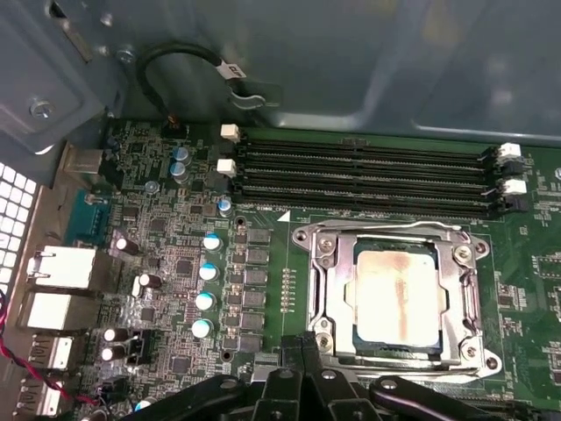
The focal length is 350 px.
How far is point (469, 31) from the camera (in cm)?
12.9
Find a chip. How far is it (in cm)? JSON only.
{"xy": [258, 256], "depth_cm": 17.0}
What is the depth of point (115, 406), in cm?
15.6
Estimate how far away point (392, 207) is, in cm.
18.5
